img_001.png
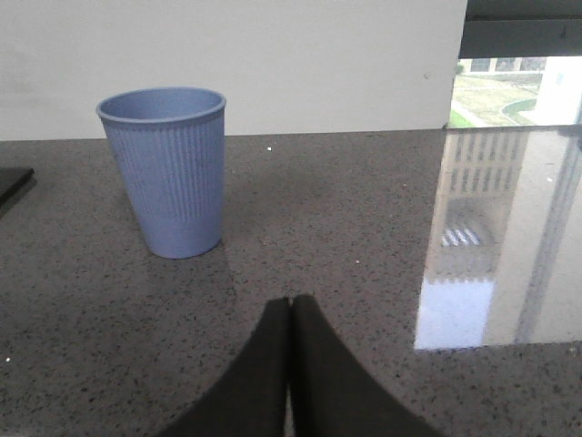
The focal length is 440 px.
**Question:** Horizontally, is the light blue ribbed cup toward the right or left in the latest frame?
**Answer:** left

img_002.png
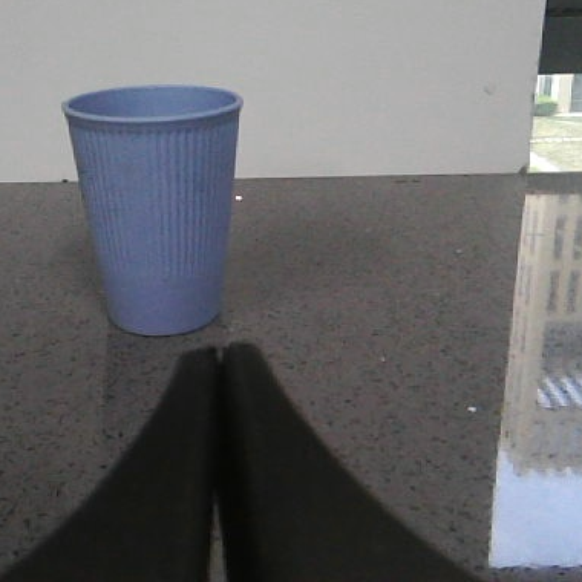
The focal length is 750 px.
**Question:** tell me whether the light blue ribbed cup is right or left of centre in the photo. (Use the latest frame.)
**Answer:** left

